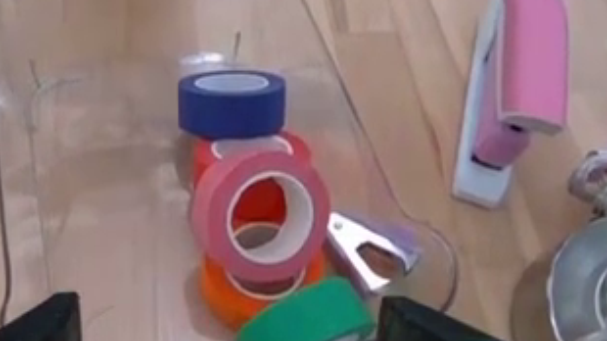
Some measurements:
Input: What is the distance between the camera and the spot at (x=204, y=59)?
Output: About 42.7 cm from the camera.
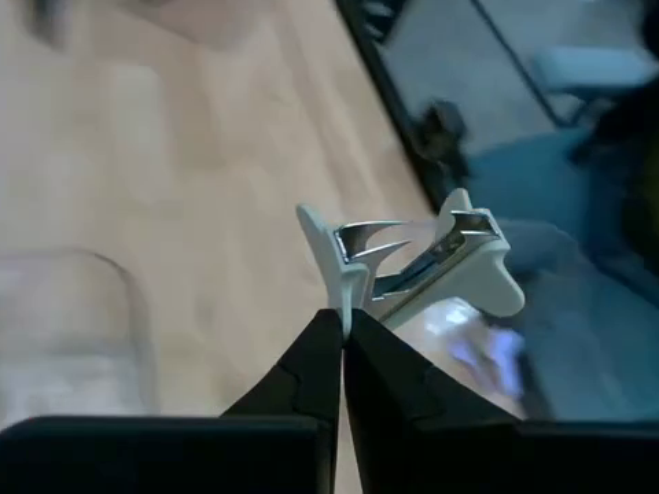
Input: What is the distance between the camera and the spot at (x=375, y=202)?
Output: About 42.2 cm from the camera.
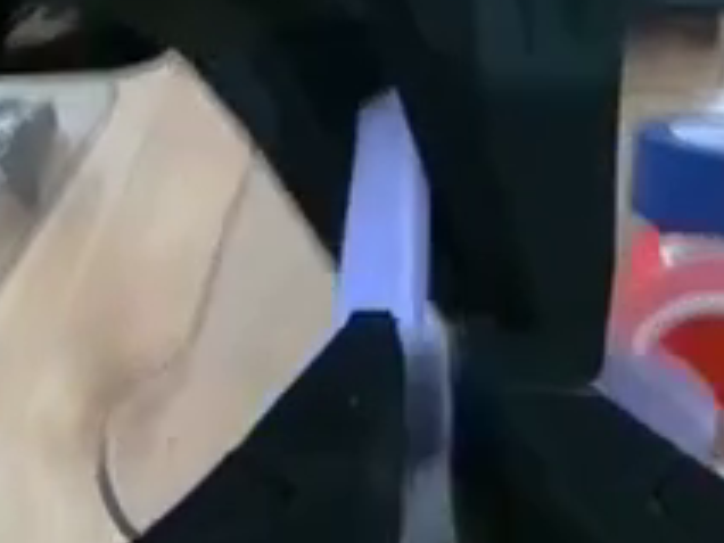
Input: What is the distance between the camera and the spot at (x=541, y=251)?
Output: About 12.9 cm from the camera.
